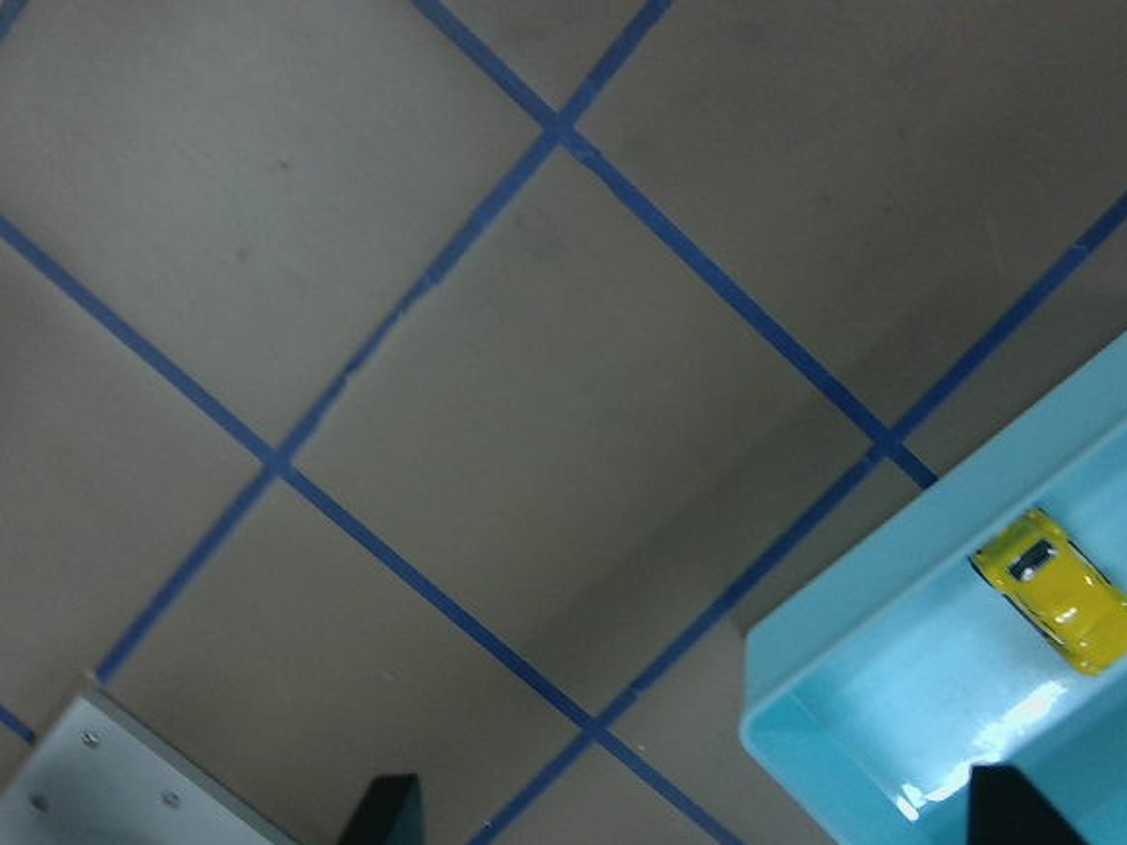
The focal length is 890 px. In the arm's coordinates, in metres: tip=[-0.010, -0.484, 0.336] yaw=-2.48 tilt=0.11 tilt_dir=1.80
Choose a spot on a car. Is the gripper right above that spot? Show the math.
Car: at (1089, 619)
Where the gripper would land: (673, 452)
Error right in the picture ≈ 0.215 m
Error up in the picture ≈ -0.082 m
Picture right, in the arm's axes = (cos(yaw), sin(yaw)) = (cos(-2.48), sin(-2.48)) = (-0.789, -0.614)
Picture up, in the arm's axes = (-sin(yaw), cos(yaw)) = (0.614, -0.789)
Move = error right × picture right + error up × picture up = 0.215 × (-0.789, -0.614) + (-0.082) × (0.614, -0.789) = (-0.220, -0.067) m
New position = tip + move = (-0.010, -0.484) + (-0.220, -0.067) = (-0.230, -0.551) m
Distance to move = √((-0.220)² + (-0.067)²) = 0.230 m
Lined up (within 0.02 m)? 0.230 ≥ 0.02, so no
